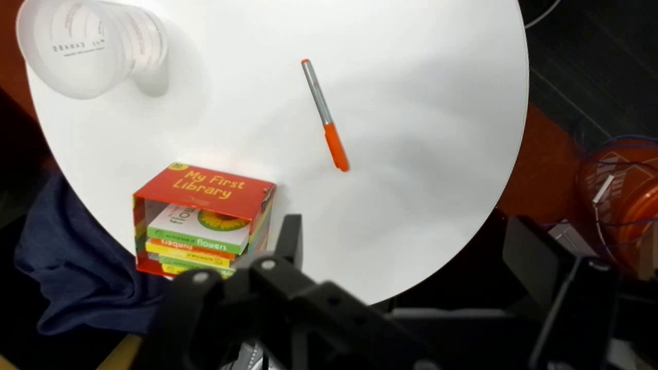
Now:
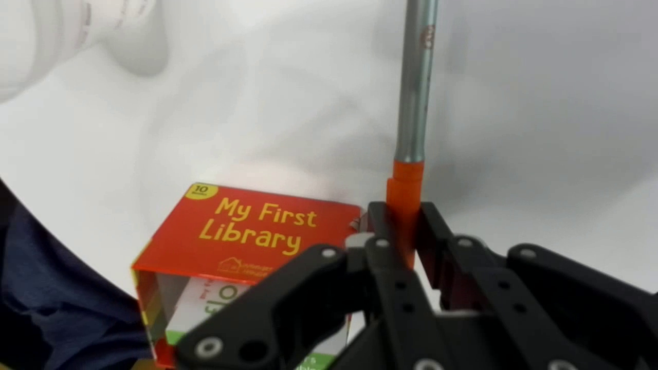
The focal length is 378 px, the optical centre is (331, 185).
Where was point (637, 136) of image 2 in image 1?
[417, 147]
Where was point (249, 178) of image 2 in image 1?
[207, 161]
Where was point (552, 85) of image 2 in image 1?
[369, 116]
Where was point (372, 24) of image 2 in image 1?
[274, 78]
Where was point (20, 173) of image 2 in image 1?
[68, 149]
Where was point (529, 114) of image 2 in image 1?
[360, 131]
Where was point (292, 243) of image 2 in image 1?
[225, 194]
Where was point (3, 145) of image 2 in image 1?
[62, 131]
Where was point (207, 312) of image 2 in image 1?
[171, 222]
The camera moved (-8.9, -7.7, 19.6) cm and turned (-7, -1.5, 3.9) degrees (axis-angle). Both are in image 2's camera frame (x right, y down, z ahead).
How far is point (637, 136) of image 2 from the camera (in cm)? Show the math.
In image 1: (417, 147)
Lens distortion: small
Corrected for the turn = (417, 147) rotated by (7, 1.5, -3.9) degrees = (425, 93)
Parallax in x = 425 - 637 = -212 px
Pixels from centre = 425 - 331 = 94 px
Depth = (focal length · move right - pixels from centre · move ahead) / parallax = (378 · (-8.9) - 94 · 19.6) / (-212) = (-3364.2 - 1842.4) / (-212) = -5206.6 / (-212) = 24.6 cm
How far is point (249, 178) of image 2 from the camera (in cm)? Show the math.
In image 1: (207, 161)
Lens distortion: small
Corrected for the turn = (207, 161) rotated by (7, 1.5, -3.9) degrees = (213, 123)
Parallax in y = 123 - 178 = -55 px
Pixels from centre = 123 - 185 = -62 px
Depth = (focal length · move down - pixels from centre · move ahead) / parallax = (378 · (-7.7) - (-62) · 19.6) / (-55) = (-2910.6 - (-1215.2)) / (-55) = -1695.4 / (-55) = 30.8 cm
